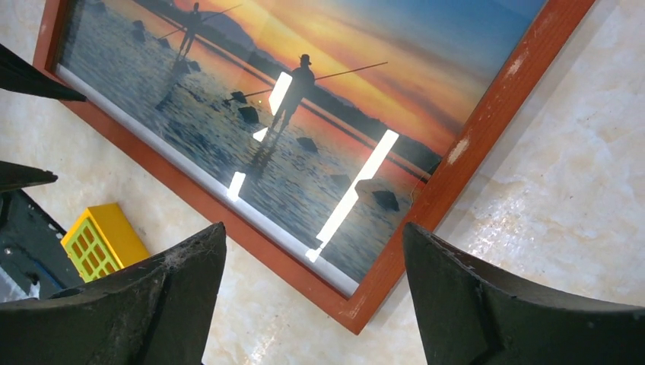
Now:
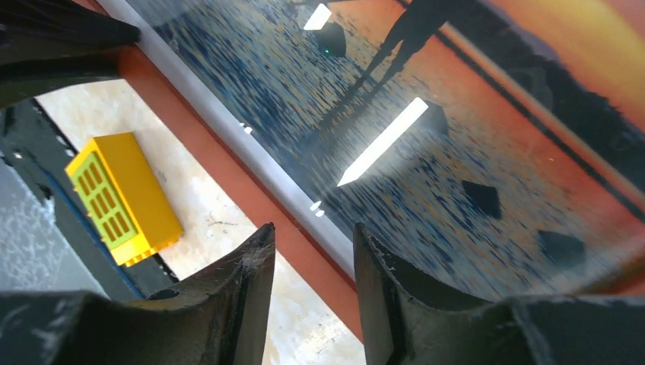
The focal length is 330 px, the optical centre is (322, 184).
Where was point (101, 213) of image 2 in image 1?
[92, 269]
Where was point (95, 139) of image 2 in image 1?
[89, 208]
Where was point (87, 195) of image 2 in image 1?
[80, 257]
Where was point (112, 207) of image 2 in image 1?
[102, 259]
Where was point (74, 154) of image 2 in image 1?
[64, 236]
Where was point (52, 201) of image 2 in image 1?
[38, 285]
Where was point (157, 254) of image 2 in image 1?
hidden
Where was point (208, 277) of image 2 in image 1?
on the gripper
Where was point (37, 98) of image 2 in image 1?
[32, 197]
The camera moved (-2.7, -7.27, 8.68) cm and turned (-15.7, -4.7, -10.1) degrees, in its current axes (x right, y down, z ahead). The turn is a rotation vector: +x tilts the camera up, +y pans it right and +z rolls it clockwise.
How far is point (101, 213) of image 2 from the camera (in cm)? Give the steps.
Match in image 1: (92, 269)
Lens distortion: small
Without the rotation = (92, 269) rotated by (15.7, 4.7, 10.1) degrees = (130, 139)
Disparity in y = 139 - 213 = -74 px
Pixels from centre = 139 - 184 = -45 px
Depth = (focal length * move down - pixels from centre * move ahead) / disparity = (330 * (-7.27) - (-45) * 8.68) / (-74) = (-2399.1 - (-390.6)) / (-74) = -2008.5 / (-74) = 27.1 cm
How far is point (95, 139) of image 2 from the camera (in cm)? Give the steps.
Match in image 1: (89, 208)
Lens distortion: small
Without the rotation = (89, 208) rotated by (15.7, 4.7, 10.1) degrees = (128, 80)
Disparity in y = 80 - 139 = -59 px
Pixels from centre = 80 - 184 = -104 px
Depth = (focal length * move down - pixels from centre * move ahead) / disparity = (330 * (-7.27) - (-104) * 8.68) / (-59) = (-2399.1 - (-902.72)) / (-59) = -1496.38 / (-59) = 25.4 cm
